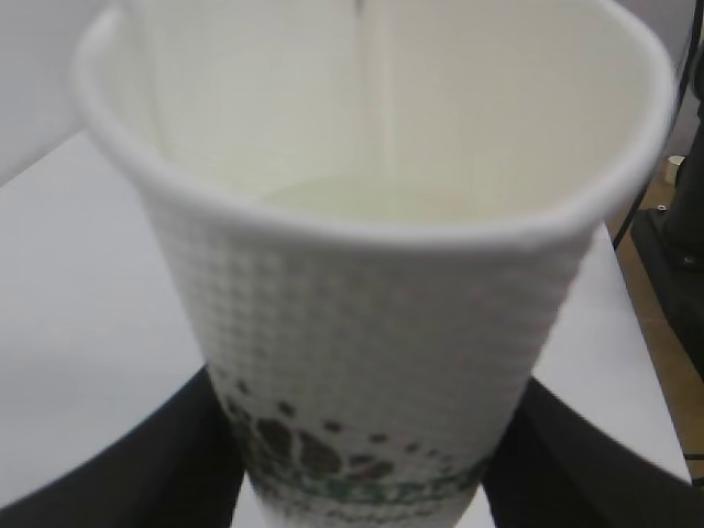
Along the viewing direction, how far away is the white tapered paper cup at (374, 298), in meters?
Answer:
Close to 0.06 m.
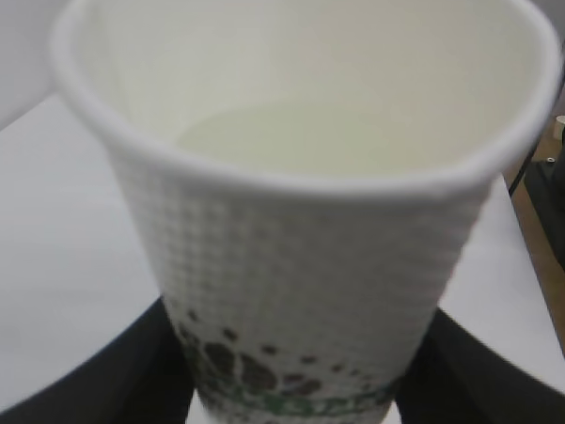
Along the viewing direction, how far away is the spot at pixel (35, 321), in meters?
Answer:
Close to 0.34 m.
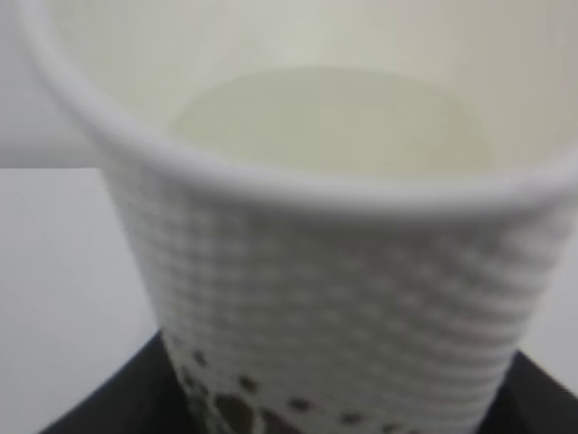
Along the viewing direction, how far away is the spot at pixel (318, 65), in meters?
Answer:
Close to 0.13 m.
